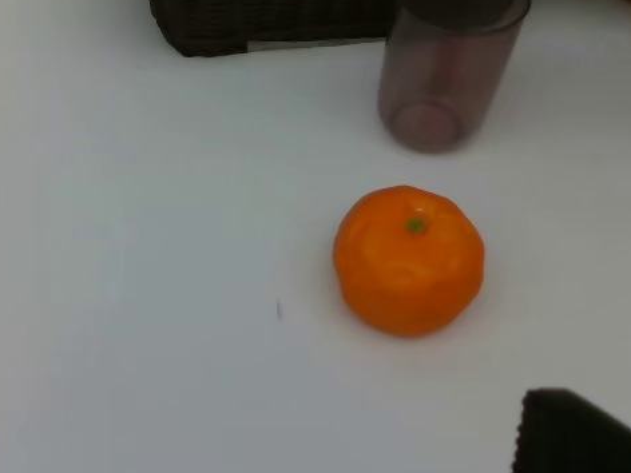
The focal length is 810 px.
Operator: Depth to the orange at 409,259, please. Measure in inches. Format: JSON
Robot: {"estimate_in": 15.4}
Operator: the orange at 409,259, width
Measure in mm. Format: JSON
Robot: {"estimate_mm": 75}
